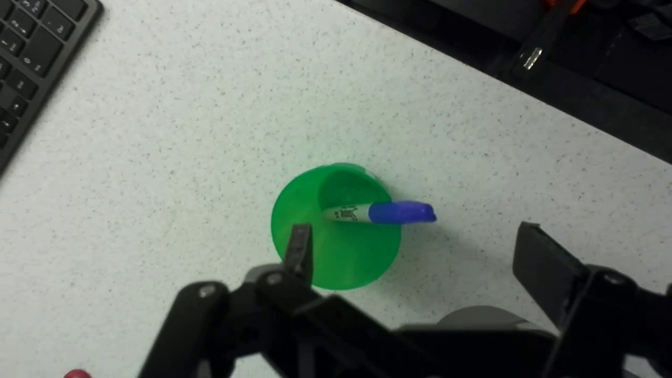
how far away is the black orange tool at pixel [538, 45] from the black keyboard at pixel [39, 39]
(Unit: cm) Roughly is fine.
About 40 cm

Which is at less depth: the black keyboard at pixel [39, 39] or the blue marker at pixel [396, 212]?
The blue marker

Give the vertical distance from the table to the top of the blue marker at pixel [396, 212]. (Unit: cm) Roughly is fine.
About 12 cm

